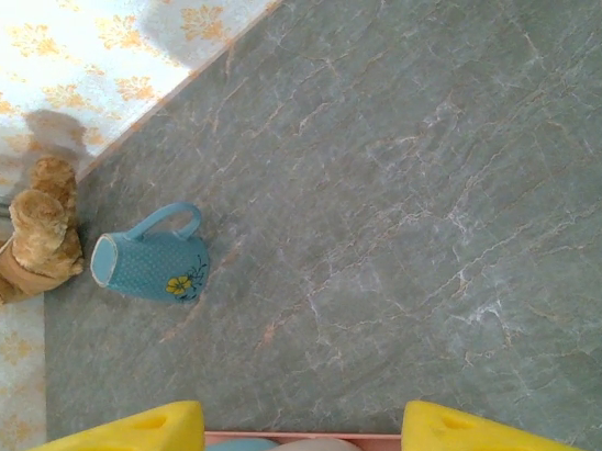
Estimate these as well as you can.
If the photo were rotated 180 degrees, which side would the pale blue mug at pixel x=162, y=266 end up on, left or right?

right

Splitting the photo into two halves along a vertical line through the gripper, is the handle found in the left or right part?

left

